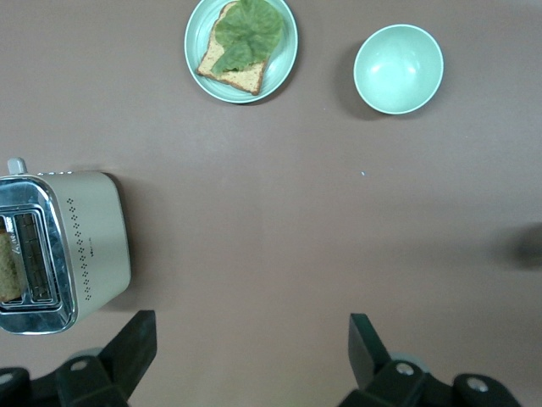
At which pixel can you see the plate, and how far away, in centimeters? (280, 73), 56.7 centimeters
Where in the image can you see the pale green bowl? (397, 69)
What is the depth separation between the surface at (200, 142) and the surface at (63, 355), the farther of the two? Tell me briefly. Depth difference is 10.7 centimeters.
